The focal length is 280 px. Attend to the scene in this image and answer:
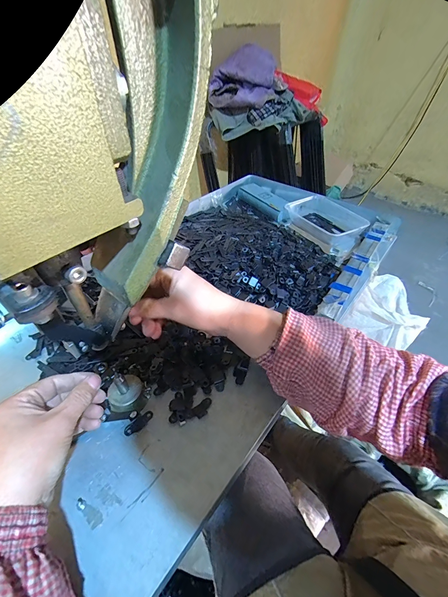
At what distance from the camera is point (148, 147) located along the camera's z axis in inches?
7.85

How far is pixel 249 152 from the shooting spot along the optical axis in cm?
148.5

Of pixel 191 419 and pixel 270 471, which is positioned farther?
pixel 270 471

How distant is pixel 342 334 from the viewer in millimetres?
316

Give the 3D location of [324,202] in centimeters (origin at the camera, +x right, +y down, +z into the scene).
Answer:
(23.3, -22.3, 64.3)

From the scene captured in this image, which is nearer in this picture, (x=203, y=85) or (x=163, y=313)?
(x=203, y=85)

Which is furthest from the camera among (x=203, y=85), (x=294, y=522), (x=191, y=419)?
(x=294, y=522)

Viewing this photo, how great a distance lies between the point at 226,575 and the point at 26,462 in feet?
1.145

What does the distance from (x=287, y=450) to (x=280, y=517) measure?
18.28 inches

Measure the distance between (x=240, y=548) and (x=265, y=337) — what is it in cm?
30.0

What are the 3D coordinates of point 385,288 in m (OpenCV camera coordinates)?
(0.648, -0.039, 1.108)

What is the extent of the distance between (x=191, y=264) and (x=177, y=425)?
27.2 centimetres

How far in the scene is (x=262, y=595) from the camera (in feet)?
1.121

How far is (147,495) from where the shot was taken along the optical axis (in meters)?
0.265

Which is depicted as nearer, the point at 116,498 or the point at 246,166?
the point at 116,498

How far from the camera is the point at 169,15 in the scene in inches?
6.53

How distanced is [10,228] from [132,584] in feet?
0.922

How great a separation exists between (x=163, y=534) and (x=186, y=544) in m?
0.022

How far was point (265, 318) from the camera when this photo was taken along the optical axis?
1.026 feet

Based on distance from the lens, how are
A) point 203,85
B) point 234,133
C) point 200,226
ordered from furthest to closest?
point 234,133 > point 200,226 > point 203,85

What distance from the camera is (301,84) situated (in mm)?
1314

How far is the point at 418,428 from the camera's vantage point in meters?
0.272

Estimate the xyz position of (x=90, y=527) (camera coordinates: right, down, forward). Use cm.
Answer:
(-12.0, 20.6, 24.8)
